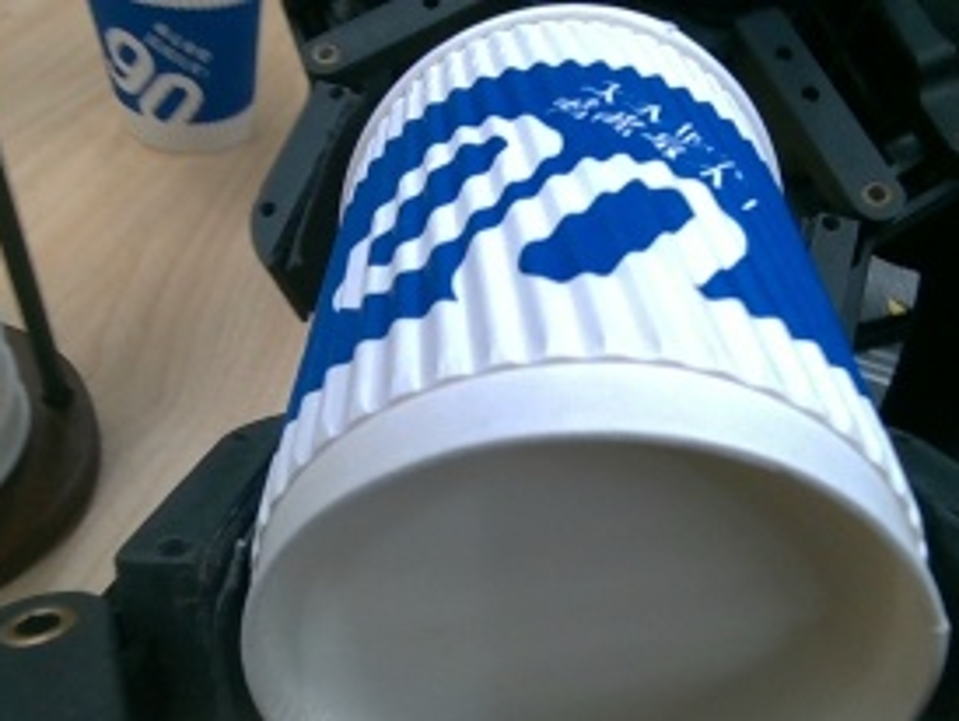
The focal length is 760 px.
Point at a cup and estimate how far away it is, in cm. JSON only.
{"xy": [596, 624], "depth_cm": 6.8}
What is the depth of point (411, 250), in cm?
7.2
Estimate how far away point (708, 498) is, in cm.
5.9
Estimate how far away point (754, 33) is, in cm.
14.6
